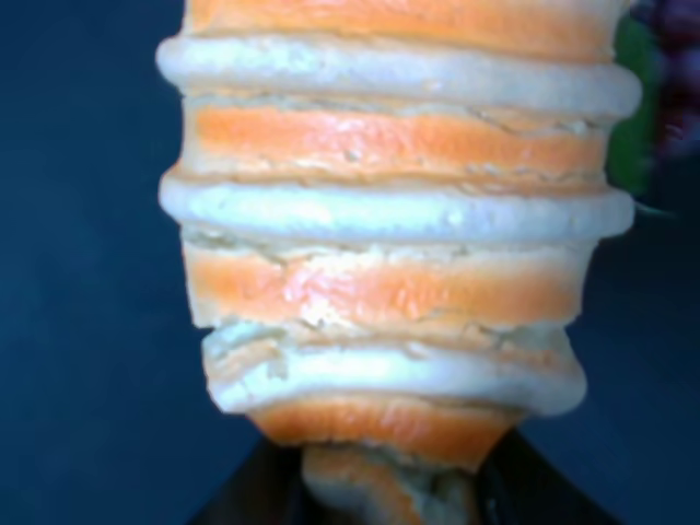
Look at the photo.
Query: What's the depth of point column 454, row 83 in this frame (millimetres)?
Result: 75 mm.
Query: From this vantage point, how far off is point column 304, row 61 (millimetres)?
Result: 76 mm.
Query: How long would a straight line from point column 304, row 61 to point column 415, row 202 be (millimetres)?
Result: 20 mm.
Query: Less than 100 mm from the camera: is that where point column 415, row 202 is? (yes/no)
Result: Yes.
